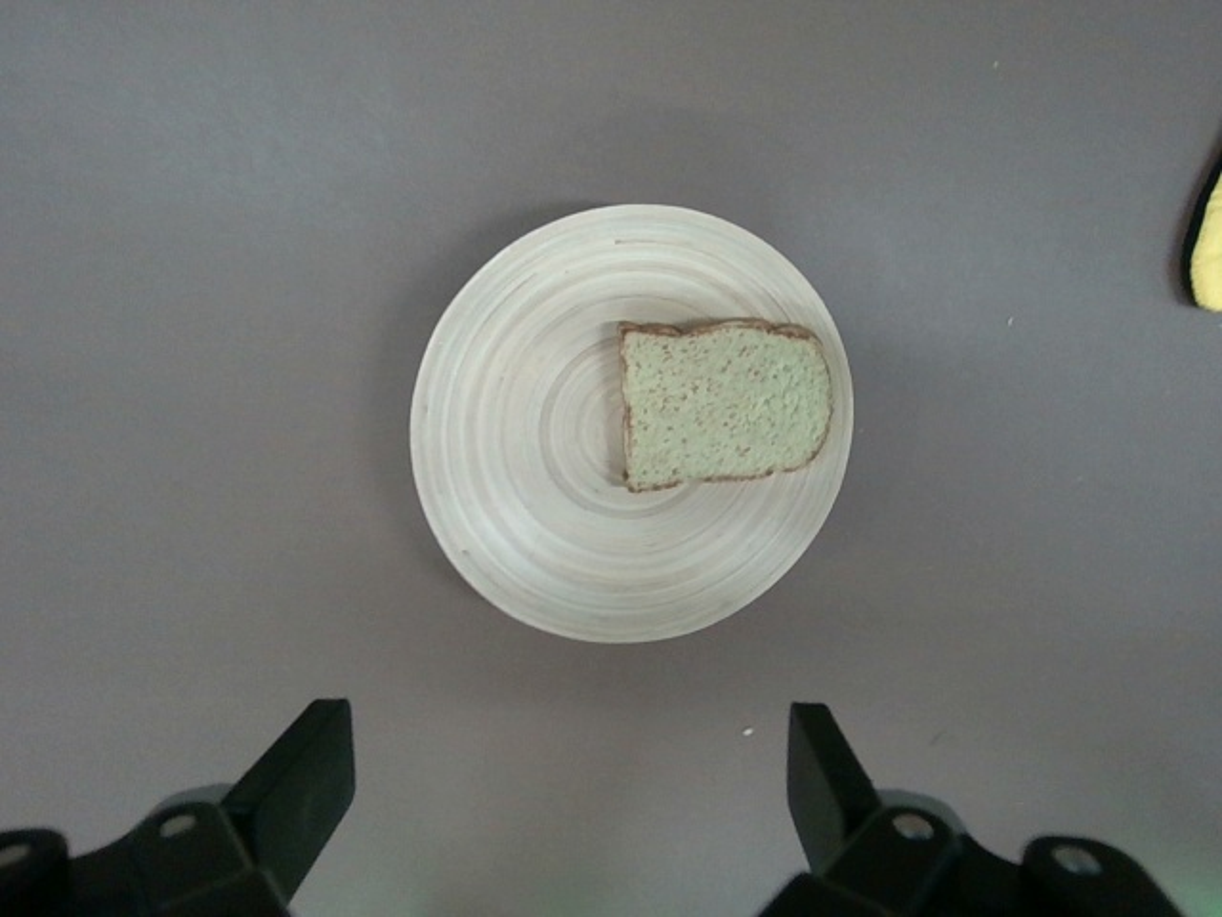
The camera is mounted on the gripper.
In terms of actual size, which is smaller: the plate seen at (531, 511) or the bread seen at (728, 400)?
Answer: The bread.
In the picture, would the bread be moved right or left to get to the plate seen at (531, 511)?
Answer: Left.
